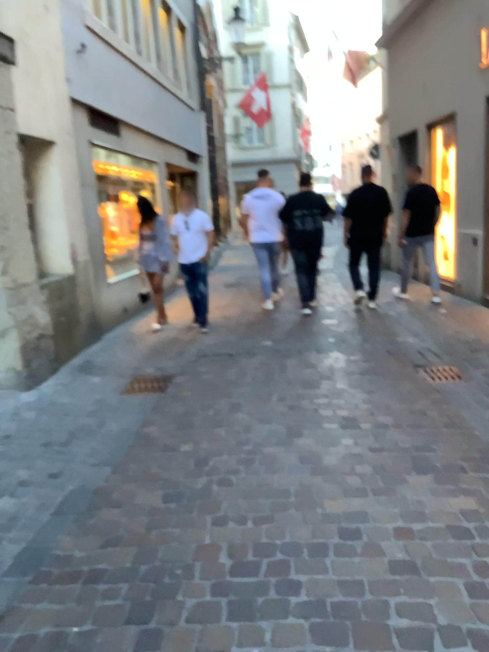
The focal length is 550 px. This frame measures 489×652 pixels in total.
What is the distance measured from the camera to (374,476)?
107 inches

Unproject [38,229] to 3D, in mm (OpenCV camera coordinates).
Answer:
(-1755, -766, 4684)

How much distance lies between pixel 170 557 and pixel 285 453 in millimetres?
1024

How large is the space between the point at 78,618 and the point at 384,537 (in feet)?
3.87

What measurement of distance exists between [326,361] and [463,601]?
266 cm

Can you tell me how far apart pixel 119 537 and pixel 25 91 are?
12.0ft

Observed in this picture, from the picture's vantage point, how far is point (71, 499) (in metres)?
2.73

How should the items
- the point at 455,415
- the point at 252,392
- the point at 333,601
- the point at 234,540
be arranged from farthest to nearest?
1. the point at 252,392
2. the point at 455,415
3. the point at 234,540
4. the point at 333,601

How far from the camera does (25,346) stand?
4.55 m

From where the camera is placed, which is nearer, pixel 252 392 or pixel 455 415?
pixel 455 415

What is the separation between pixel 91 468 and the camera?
9.98ft

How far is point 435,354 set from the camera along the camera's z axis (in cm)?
453

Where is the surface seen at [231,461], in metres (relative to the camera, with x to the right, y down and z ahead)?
(-0.06, 0.77, 2.97)

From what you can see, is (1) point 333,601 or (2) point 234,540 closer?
(1) point 333,601

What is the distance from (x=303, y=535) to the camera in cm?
225

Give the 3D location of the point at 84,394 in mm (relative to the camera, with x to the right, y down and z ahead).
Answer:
(-1241, 592, 4266)

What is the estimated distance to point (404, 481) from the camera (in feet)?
8.69

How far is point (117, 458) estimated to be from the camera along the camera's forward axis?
3.15 meters

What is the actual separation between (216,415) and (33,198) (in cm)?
246

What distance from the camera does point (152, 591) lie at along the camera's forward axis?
1972mm

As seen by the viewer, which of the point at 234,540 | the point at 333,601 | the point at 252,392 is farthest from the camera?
the point at 252,392

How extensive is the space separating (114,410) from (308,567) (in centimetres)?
224
